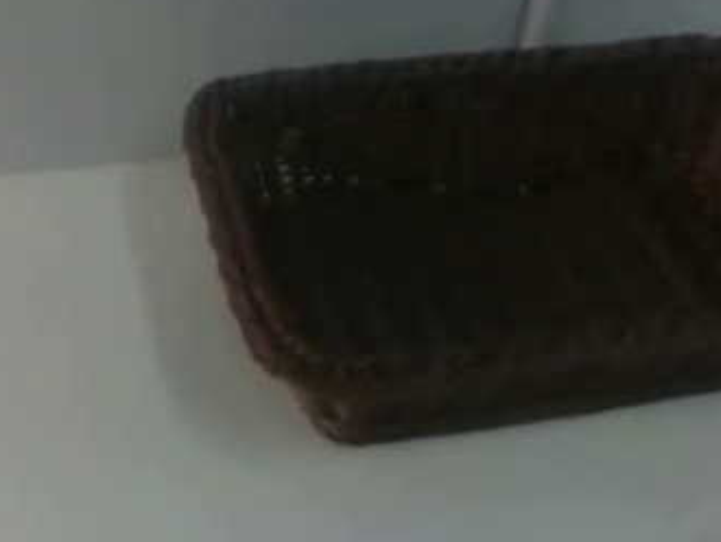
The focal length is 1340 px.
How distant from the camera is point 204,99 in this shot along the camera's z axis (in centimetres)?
59.3

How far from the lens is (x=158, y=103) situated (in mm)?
651

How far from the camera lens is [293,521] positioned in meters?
0.52

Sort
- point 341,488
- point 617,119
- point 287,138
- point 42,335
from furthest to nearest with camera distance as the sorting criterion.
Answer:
point 617,119 > point 287,138 > point 42,335 > point 341,488

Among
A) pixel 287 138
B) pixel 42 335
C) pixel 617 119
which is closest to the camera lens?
pixel 42 335

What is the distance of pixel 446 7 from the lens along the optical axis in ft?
2.16

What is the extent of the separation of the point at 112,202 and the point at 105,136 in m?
0.03

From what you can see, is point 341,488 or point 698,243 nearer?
point 341,488

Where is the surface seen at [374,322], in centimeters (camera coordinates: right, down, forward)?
(0.6, 2.2, 58.6)

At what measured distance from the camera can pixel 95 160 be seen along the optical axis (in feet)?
2.18

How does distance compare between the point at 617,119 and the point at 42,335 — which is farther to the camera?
the point at 617,119

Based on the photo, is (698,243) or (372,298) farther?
(698,243)

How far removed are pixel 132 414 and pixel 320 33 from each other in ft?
0.69

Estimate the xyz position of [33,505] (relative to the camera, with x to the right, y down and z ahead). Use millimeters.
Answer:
(-127, 91, 515)

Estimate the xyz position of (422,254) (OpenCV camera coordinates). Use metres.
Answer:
(0.029, -0.008, 0.621)

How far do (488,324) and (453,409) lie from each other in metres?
0.07

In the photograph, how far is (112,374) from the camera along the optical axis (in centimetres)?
56.9

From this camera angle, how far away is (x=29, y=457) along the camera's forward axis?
532 millimetres

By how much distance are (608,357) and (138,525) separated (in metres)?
0.19

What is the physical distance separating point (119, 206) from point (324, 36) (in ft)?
0.42

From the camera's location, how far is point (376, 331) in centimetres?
58.1

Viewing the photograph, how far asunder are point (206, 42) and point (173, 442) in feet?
0.65

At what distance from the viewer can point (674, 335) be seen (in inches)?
20.42
